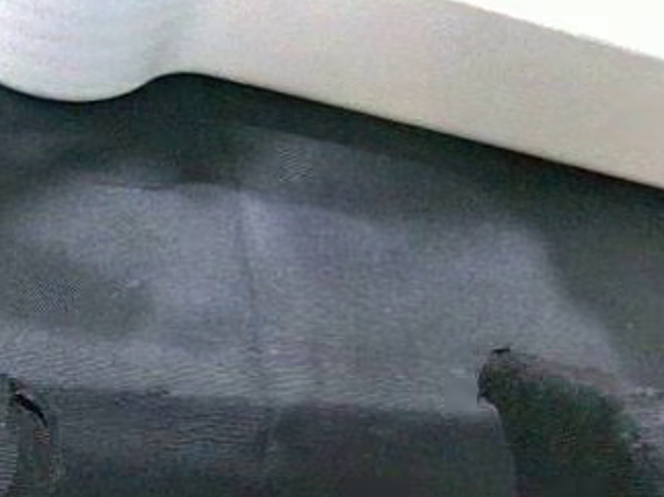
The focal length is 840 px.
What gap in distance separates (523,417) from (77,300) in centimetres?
8.5

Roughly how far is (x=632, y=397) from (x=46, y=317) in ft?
0.33

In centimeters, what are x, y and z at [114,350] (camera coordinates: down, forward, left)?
(1.8, 14.6, 3.9)

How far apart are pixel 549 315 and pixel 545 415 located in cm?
10.8

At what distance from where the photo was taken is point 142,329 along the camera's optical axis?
15.1 cm

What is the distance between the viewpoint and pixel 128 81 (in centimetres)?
16.9

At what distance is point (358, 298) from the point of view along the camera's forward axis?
7.02 inches

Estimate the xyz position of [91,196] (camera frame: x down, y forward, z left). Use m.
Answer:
(-0.011, 0.162, 0.048)

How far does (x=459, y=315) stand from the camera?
187mm

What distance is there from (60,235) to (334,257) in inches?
2.32

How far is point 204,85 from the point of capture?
0.634 ft

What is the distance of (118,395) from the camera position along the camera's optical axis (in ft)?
0.47

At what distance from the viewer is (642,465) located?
0.08 meters

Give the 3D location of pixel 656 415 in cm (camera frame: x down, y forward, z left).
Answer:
(1.6, 8.1, -3.0)

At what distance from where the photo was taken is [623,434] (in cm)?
8.0

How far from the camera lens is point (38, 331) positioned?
0.460 feet

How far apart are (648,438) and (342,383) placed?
0.09 meters
